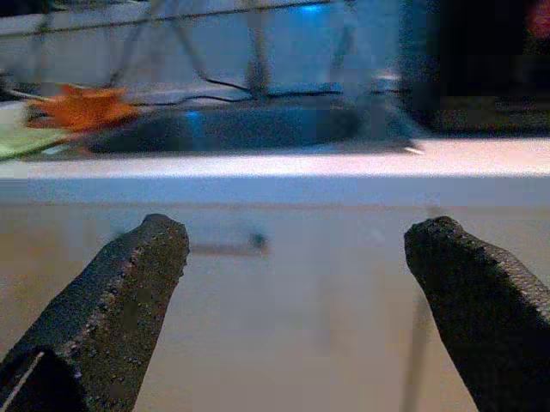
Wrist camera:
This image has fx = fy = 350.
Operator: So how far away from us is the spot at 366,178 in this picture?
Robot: 32.3 cm
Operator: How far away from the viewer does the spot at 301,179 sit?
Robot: 33.3 cm
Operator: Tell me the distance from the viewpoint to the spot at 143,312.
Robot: 7.4 cm
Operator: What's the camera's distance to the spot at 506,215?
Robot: 31.1 cm
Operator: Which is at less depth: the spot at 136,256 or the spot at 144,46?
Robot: the spot at 136,256
